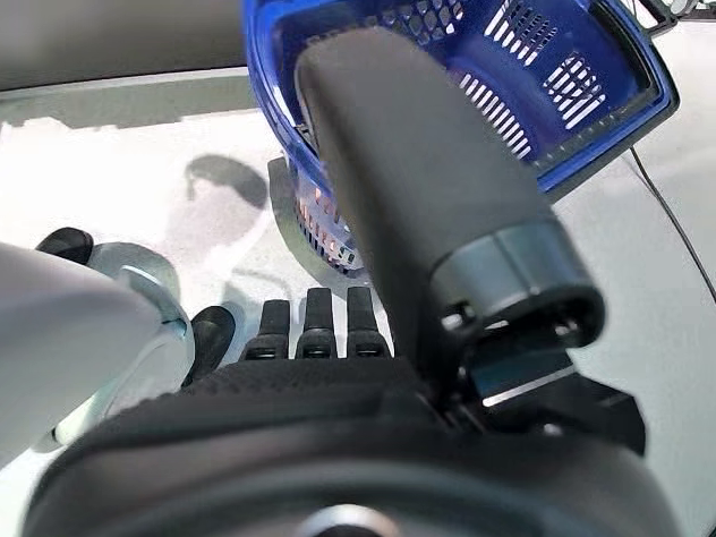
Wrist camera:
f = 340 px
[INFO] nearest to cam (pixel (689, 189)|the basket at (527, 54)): basket at (527, 54)
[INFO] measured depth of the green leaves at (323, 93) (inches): green leaves not found
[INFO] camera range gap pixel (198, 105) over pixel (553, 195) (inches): 12
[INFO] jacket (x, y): jacket not visible
